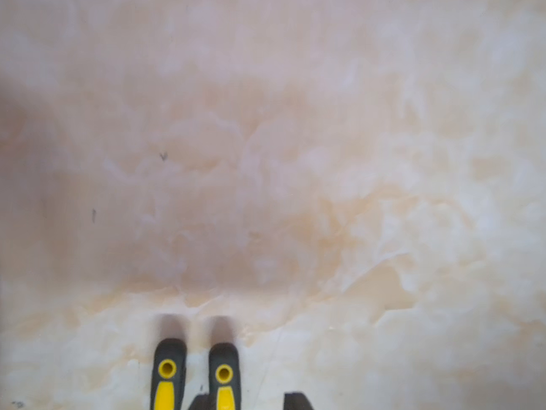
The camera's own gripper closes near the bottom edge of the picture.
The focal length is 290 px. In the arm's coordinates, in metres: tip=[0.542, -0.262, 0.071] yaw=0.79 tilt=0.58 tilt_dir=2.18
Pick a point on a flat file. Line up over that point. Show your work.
Flat file: at (224, 409)
Going straight down, the gripper lands at: (237, 368)
Gap right in the image ≈ -0.006 m
Gap up in the image ≈ -0.018 m
Image right, in the arm's axes = (cos(yaw), sin(yaw)) = (cos(0.79), sin(0.79)) = (0.704, 0.710)
Image up, in the arm's axes = (-sin(yaw), cos(yaw)) = (-0.710, 0.704)
Move = gap right * image right + gap up * image up = -0.006 * (0.704, 0.710) + (-0.018) * (-0.710, 0.704) = (0.009, -0.017) m
New position = tip + move = (0.542, -0.262) + (0.009, -0.017) = (0.551, -0.279) m
Length of the move = sqrt(0.009^2 + (-0.017)^2) = 0.019 m
Lined up to begin with (within 0.02 m)? 0.019 < 0.02, so yes
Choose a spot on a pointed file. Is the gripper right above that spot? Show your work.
Pointed file: at (166, 402)
Going straight down, the gripper lands at: (237, 368)
Gap right in the image ≈ -0.034 m
Gap up in the image ≈ -0.014 m
Image right, in the arm's axes = (cos(yaw), sin(yaw)) = (cos(0.79), sin(0.79)) = (0.704, 0.710)
Image up, in the arm's axes = (-sin(yaw), cos(yaw)) = (-0.710, 0.704)
Move = gap right * image right + gap up * image up = -0.034 * (0.704, 0.710) + (-0.014) * (-0.710, 0.704) = (-0.014, -0.034) m
New position = tip + move = (0.542, -0.262) + (-0.014, -0.034) = (0.528, -0.296) m
Length of the move = sqrt((-0.014)^2 + (-0.034)^2) = 0.037 m
Lined up (within 0.02 m)? 0.037 >= 0.02, so no
